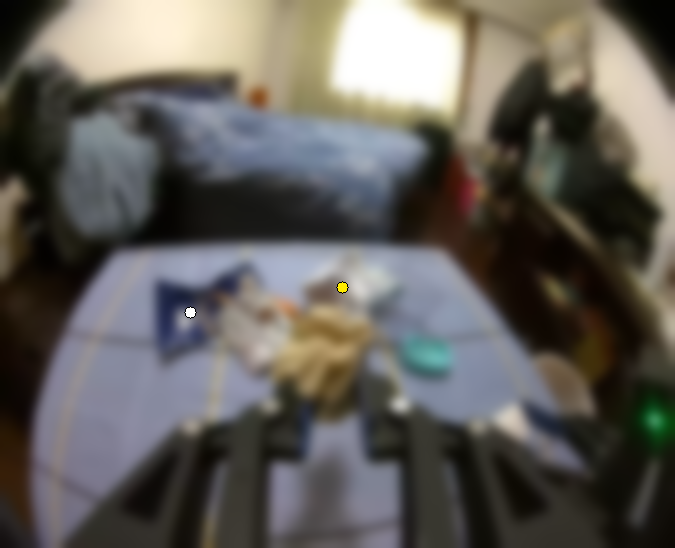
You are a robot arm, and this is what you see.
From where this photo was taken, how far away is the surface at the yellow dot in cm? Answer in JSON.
{"result_cm": 25.2}
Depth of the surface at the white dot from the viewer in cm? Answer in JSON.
{"result_cm": 23.4}
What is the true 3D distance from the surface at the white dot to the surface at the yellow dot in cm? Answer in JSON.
{"result_cm": 15.7}
